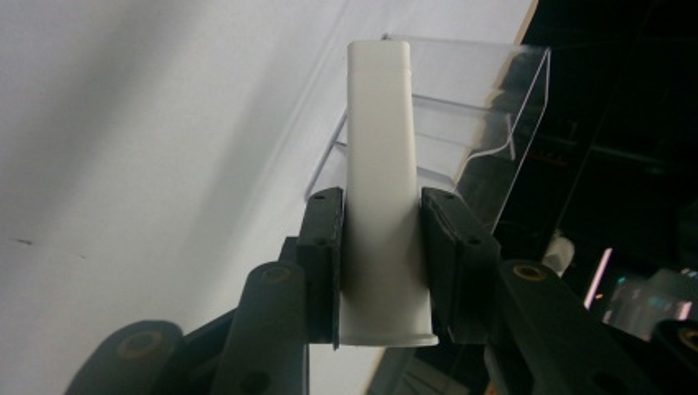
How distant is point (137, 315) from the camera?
15.8 cm

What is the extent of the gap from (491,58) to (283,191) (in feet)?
0.447

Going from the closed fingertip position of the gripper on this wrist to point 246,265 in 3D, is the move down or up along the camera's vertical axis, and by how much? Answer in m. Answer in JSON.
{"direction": "down", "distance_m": 0.032}

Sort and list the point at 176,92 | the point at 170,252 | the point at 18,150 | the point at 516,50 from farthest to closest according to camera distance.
the point at 516,50
the point at 170,252
the point at 176,92
the point at 18,150

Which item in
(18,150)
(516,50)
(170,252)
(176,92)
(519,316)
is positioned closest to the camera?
(519,316)

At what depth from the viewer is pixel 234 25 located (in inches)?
5.87

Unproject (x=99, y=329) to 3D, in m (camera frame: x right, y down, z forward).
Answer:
(-0.103, 0.055, 0.147)

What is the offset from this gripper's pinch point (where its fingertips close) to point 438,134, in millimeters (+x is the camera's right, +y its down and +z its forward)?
(40, -41, 82)

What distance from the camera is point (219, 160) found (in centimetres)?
16.5

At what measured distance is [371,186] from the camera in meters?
0.084

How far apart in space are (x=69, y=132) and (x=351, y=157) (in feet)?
0.320

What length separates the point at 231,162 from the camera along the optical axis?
17.1 centimetres

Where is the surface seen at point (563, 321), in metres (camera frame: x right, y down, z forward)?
(0.031, 0.018, 0.052)

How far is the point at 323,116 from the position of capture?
211 mm

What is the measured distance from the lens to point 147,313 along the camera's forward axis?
0.531ft

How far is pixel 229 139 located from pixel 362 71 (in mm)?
94

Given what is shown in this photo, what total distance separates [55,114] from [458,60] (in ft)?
0.615

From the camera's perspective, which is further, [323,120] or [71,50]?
[323,120]

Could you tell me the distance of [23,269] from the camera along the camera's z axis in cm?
11.9

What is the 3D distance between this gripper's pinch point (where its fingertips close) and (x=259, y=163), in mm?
94

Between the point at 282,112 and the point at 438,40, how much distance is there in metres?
0.106

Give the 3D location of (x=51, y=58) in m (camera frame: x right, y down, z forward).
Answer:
(-0.089, -0.042, 0.107)

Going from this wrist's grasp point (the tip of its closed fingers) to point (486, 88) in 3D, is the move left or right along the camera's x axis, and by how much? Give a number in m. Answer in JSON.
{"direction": "right", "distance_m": 0.065}

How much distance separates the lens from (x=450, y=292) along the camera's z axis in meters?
0.071

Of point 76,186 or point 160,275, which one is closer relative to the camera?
point 76,186

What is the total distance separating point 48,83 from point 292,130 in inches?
4.18

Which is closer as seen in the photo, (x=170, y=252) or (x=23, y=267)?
(x=23, y=267)
